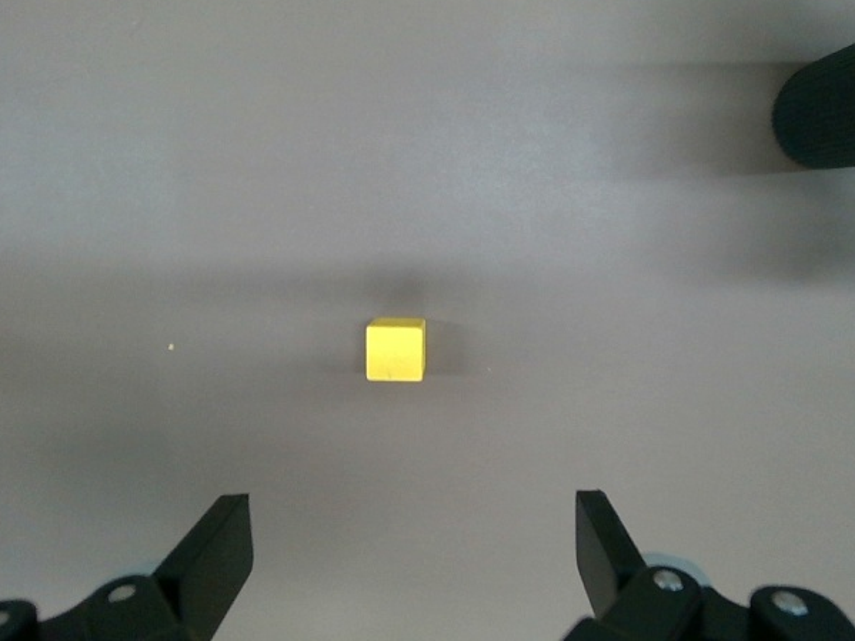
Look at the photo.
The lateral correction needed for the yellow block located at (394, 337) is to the left.
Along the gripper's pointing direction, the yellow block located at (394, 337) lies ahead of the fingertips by 0.324 meters.
